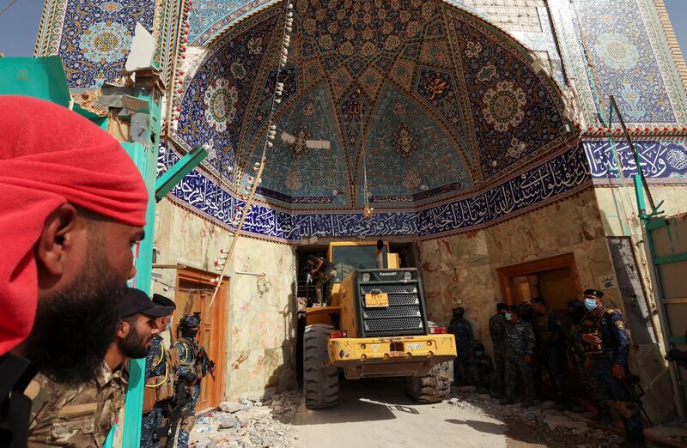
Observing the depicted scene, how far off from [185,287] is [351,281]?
259cm

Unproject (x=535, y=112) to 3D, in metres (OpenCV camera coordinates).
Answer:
(3.62, -2.12, 6.46)

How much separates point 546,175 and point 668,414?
376 cm

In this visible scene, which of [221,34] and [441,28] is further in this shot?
[441,28]

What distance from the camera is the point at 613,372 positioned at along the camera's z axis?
372cm

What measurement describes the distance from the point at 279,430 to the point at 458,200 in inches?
231

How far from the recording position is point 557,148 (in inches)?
237

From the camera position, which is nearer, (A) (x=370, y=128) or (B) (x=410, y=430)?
(B) (x=410, y=430)

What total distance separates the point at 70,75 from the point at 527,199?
7.99 m

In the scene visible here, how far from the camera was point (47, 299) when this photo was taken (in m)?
0.54

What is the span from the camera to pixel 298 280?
8852 millimetres

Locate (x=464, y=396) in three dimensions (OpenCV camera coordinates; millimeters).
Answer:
(2055, 2933, 5828)

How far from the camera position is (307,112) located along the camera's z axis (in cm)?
834

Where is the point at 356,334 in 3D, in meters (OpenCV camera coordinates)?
(0.18, 1.49, 4.63)

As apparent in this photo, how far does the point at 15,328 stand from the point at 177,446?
3883 mm

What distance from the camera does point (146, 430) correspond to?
9.81 ft

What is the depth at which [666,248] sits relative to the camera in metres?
4.14

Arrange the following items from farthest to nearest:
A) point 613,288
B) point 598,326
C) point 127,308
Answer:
point 613,288 → point 598,326 → point 127,308

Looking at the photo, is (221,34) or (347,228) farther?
(347,228)

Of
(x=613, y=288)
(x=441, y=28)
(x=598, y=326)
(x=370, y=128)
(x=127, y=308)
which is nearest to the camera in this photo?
(x=127, y=308)

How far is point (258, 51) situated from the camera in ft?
22.3

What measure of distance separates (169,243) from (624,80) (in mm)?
8163

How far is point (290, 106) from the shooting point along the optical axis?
26.5 feet
